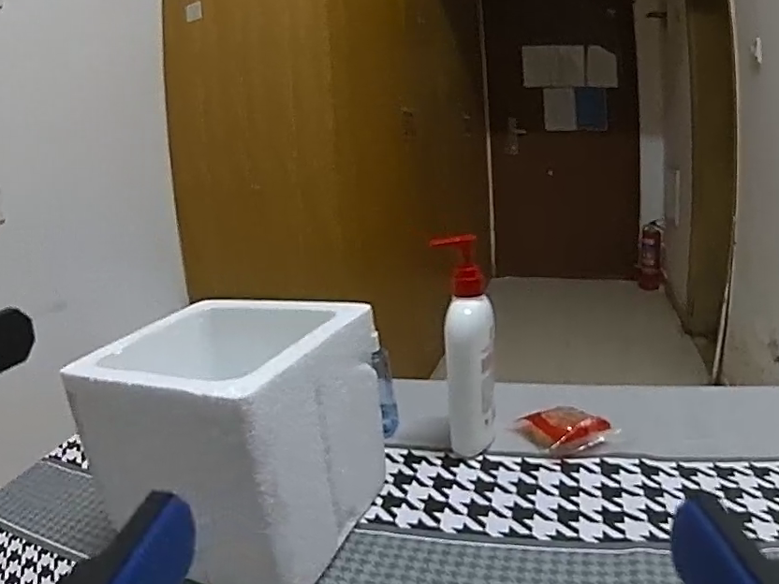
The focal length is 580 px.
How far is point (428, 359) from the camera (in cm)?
250.8
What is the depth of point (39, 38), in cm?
105.4
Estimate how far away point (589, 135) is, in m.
3.649
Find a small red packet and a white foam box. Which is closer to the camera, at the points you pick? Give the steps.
Small red packet: at (567, 431), depth ≈ 51.1 cm
White foam box: at (234, 406), depth ≈ 29.4 cm
Compare the depths: 29.4 < 51.1
Answer: white foam box
